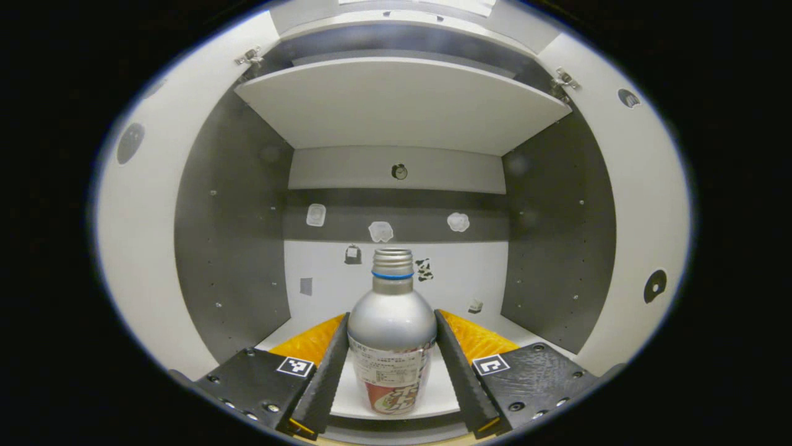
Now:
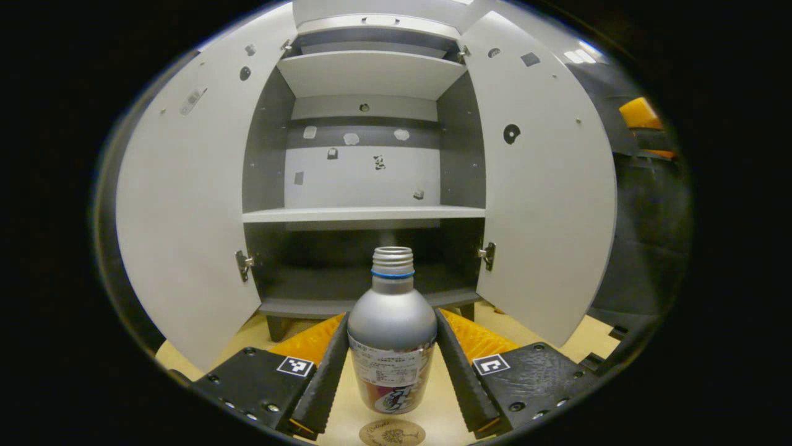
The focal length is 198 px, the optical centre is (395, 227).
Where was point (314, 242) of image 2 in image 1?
hidden
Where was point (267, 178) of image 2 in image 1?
[252, 304]
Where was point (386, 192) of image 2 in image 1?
hidden
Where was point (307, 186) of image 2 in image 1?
[318, 296]
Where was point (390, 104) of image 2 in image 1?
[440, 168]
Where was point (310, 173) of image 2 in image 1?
[321, 281]
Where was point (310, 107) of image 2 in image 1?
[316, 168]
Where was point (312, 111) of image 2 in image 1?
[318, 176]
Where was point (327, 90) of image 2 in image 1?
[339, 140]
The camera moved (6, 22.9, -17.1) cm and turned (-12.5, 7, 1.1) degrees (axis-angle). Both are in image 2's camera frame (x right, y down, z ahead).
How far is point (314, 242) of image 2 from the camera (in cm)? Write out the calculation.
Same point in image 1: hidden, so can't triangulate
Estimated depth: about 52.1 cm
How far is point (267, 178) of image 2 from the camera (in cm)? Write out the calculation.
Same point in image 1: (252, 304)
Lens distortion: too large to triangulate
Estimated depth: about 39.7 cm
